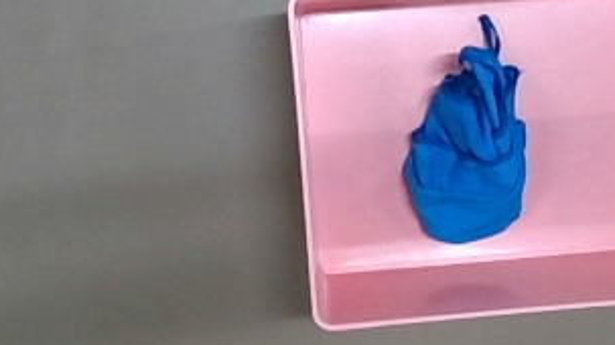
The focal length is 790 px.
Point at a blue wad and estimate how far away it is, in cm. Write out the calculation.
Location: (465, 169)
Opposite edges: (464, 47), (464, 242)
Size in pixels = 242 - 47 = 195 px
Actual size: about 15.6 cm
Distance from the camera = focal length * actual size / size in pixels = 790 * 15.6 / 195 = 63.2 cm
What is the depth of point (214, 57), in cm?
62.7
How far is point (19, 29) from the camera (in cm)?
62.1
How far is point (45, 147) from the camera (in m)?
0.634
